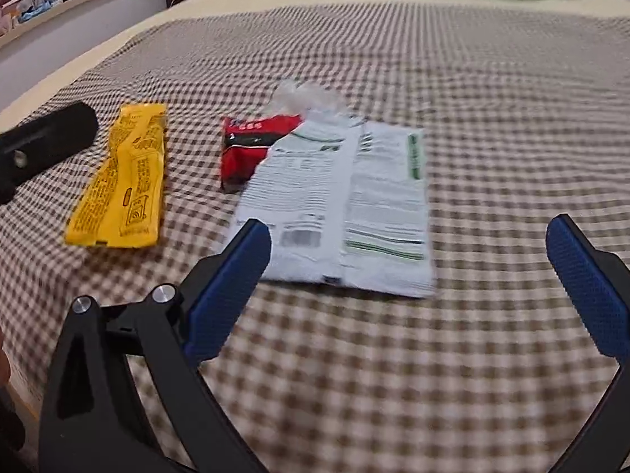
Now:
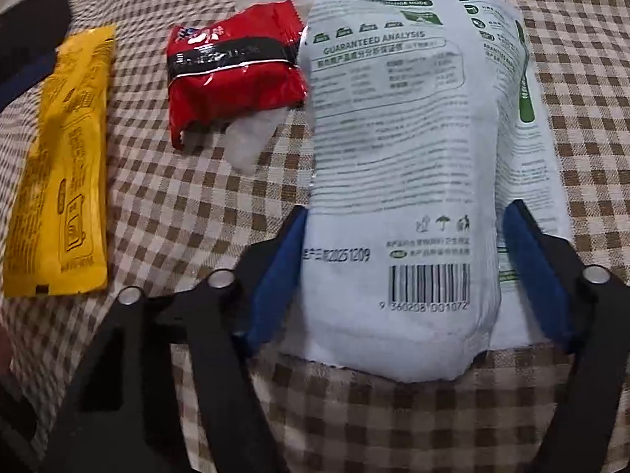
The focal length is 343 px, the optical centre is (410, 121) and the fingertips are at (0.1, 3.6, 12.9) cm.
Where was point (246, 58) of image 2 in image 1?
[272, 144]
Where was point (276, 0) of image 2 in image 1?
[291, 114]
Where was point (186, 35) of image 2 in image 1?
[235, 124]
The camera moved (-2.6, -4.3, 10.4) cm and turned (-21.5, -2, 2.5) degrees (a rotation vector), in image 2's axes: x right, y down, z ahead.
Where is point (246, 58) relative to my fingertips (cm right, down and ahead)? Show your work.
In image 1: (272, 144)
Lens distortion: too large to triangulate
Estimated depth ≈ 13.5 cm
Right of the camera ≈ -7.1 cm
Down from the camera ≈ -2.8 cm
Offset = (right, down, depth) − fingertips = (-7.1, -2.8, 13.5) − (0.1, 3.6, 12.9) = (-7.2, -6.4, 0.6) cm
Would the fingertips close on that exact spot? no
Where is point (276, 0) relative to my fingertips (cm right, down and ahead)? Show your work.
In image 1: (291, 114)
Lens distortion: too large to triangulate
Estimated depth ≈ 17.4 cm
Right of the camera ≈ -7.5 cm
Down from the camera ≈ -6.8 cm
Offset = (right, down, depth) − fingertips = (-7.5, -6.8, 17.4) − (0.1, 3.6, 12.9) = (-7.6, -10.4, 4.5) cm
Would the fingertips close on that exact spot? no
